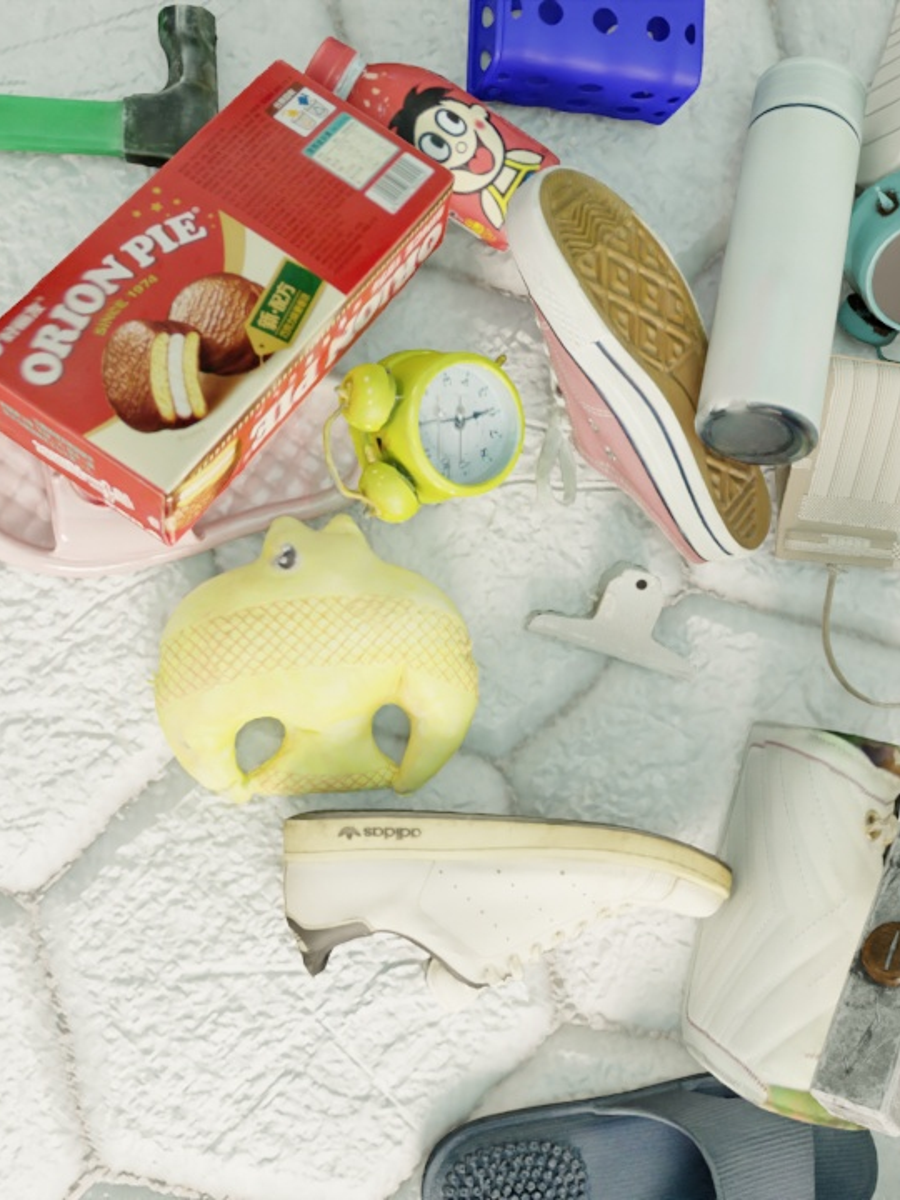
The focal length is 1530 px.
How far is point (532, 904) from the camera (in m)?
0.76
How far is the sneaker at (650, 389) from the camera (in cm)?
82.9
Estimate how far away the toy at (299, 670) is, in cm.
79.8
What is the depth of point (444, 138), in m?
0.79
